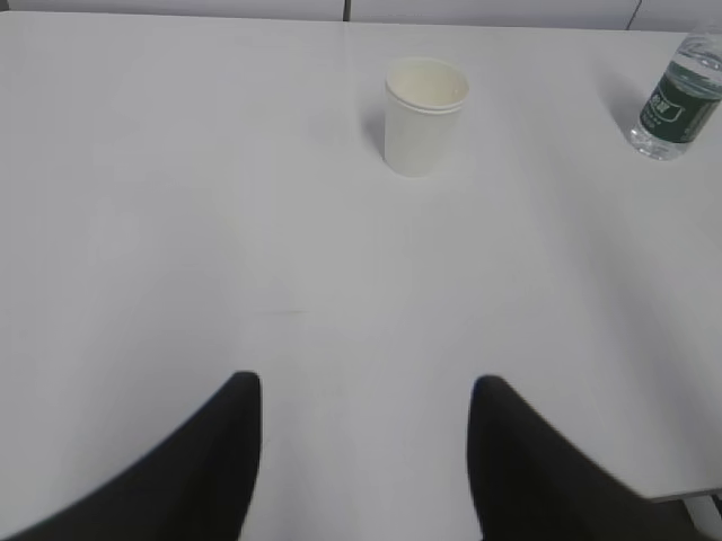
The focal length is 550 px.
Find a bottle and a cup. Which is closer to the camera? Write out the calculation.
Bottle: pixel (677, 102), depth ~ 52.2 cm
Cup: pixel (423, 116), depth ~ 44.9 cm
Compare the depths: 44.9 < 52.2
Closer to the camera: cup
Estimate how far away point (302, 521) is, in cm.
31.9
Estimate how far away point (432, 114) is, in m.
0.446
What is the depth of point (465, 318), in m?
0.420
